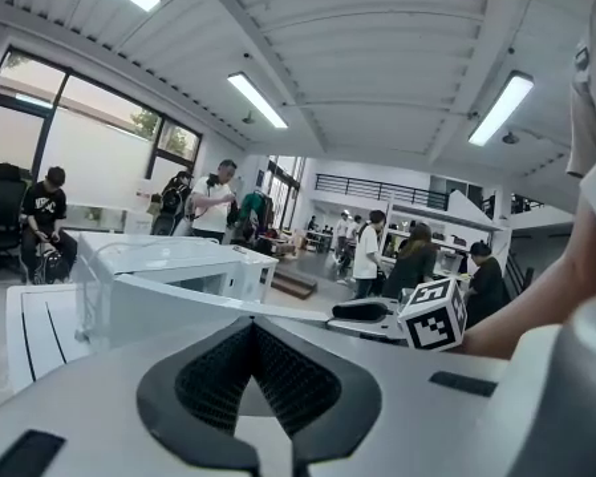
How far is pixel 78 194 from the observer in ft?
5.79

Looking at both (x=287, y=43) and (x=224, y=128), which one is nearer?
(x=287, y=43)

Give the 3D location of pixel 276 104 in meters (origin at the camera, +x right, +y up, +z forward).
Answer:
(-0.247, 2.056, 2.688)

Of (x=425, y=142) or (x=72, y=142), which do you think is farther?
(x=425, y=142)

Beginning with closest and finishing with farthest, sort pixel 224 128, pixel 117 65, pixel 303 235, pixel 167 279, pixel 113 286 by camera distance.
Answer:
pixel 113 286 → pixel 167 279 → pixel 117 65 → pixel 224 128 → pixel 303 235

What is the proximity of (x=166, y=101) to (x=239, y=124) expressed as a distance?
5.111ft

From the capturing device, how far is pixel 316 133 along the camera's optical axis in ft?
10.61

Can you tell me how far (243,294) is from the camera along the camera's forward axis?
594 millimetres

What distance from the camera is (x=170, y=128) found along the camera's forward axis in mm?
2829

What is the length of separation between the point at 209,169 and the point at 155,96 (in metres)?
1.78

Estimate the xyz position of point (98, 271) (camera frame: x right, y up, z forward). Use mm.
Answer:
(-354, -72, 252)

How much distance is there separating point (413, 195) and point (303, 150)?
382.8 cm

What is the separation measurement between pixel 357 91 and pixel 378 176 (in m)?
4.04

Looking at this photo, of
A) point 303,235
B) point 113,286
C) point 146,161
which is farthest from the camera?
point 303,235

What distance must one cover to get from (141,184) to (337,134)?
3447 millimetres

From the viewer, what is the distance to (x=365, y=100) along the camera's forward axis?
2286mm

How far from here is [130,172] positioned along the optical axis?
8.000ft

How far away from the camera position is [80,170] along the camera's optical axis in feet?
5.52

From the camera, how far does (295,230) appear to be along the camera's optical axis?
5867mm

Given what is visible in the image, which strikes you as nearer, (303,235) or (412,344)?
(412,344)

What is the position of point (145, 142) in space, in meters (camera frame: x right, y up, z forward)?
(-2.523, 1.623, 2.512)

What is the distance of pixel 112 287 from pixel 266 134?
450.5 cm

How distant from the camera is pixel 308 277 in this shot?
4201 millimetres
